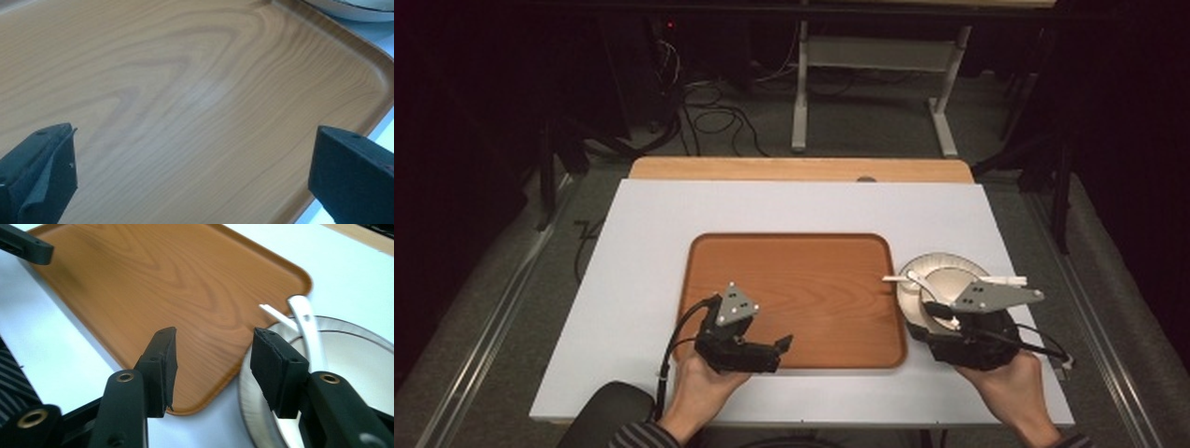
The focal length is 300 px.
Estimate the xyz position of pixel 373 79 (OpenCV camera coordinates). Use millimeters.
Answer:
(137, -25, 249)

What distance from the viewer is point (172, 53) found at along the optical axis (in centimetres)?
22.8

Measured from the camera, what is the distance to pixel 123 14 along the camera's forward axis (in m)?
0.25

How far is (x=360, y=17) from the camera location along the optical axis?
0.899 ft

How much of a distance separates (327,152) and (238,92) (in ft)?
0.41

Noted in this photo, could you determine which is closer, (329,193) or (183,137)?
(329,193)

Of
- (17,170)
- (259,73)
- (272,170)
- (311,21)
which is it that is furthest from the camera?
(311,21)

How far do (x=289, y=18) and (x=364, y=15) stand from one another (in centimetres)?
6.0

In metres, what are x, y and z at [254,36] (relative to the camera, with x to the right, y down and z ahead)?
(0.047, -0.063, 0.257)

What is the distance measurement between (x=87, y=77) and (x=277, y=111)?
134mm

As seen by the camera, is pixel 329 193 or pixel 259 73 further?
pixel 259 73

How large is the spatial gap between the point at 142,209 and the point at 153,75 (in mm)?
97

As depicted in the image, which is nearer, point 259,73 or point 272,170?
point 272,170

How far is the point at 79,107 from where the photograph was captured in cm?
18.6

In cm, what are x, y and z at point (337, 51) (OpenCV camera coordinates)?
(11.6, -5.0, 26.3)

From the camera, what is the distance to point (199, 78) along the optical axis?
0.22m

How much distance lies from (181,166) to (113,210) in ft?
0.15

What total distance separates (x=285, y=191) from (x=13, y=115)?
172 millimetres

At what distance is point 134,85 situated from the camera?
0.669ft

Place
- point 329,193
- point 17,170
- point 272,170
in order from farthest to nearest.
point 272,170, point 329,193, point 17,170

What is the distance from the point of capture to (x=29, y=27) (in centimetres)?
21.8

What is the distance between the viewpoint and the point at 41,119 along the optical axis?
6.89 inches

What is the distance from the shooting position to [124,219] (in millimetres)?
151
